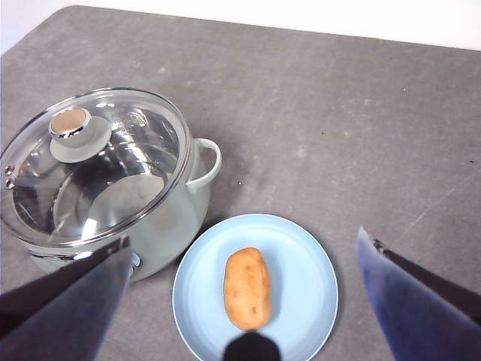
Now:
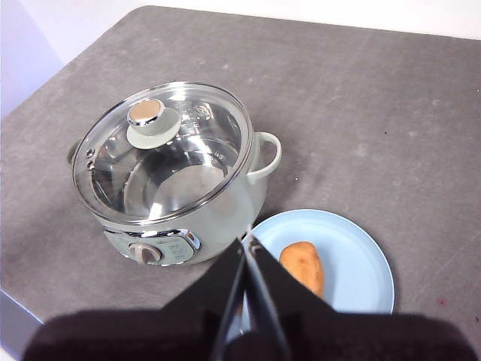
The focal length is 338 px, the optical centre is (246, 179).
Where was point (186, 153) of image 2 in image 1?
[122, 162]
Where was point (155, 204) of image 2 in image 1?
[89, 221]
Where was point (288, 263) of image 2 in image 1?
[235, 272]
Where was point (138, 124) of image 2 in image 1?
[62, 136]
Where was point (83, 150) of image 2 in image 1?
[1, 167]
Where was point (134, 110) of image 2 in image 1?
[56, 122]
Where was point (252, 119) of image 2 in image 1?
[192, 123]
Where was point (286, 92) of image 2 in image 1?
[226, 95]
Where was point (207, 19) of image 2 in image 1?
[140, 20]
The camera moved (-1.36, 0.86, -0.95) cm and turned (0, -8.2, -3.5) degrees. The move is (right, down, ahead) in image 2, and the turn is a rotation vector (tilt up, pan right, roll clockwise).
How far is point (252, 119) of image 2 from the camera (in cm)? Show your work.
Match in image 1: (192, 123)
Lens distortion: small
Corrected for the turn = (192, 123) rotated by (0, 8.2, 3.5) degrees = (244, 122)
Shift in x = 244 - 252 = -8 px, too small to triangulate
Depth ~ 63.5 cm
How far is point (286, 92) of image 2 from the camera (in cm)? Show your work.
Match in image 1: (226, 95)
Lens distortion: small
Corrected for the turn = (226, 95) rotated by (0, 8.2, 3.5) degrees = (280, 95)
Shift in x = 280 - 286 = -6 px, too small to triangulate
Depth ~ 66.2 cm
